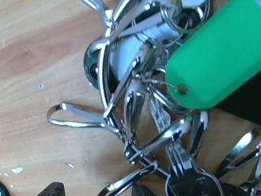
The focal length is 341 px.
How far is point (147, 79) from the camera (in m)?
0.117
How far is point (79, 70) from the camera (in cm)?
14.3
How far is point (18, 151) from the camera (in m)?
0.181
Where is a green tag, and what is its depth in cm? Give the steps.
Pixel: (227, 45)
Edge pixels: (201, 27), (248, 79)
Size in the image = sqrt((248 - 201)**2 + (79 - 27)**2) = 70 px
Physical size ~ 2.2 cm
Depth = focal length * physical size / size in the image = 341 * 2.2 / 70 = 10.7 cm
